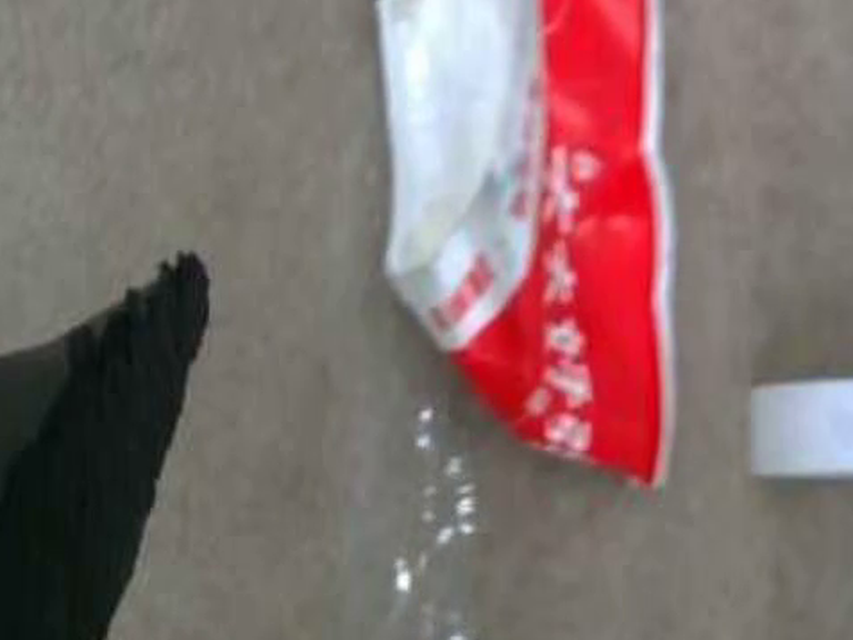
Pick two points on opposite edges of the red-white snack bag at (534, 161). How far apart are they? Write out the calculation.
Real span ≈ 9.2 cm
Opposite edges: (393, 165), (661, 158)
Apparent span = sqrt((661 - 393)^2 + (165 - 158)^2) = 268 px
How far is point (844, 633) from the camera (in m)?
0.32
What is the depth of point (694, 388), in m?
0.31
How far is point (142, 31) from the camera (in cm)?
27.0
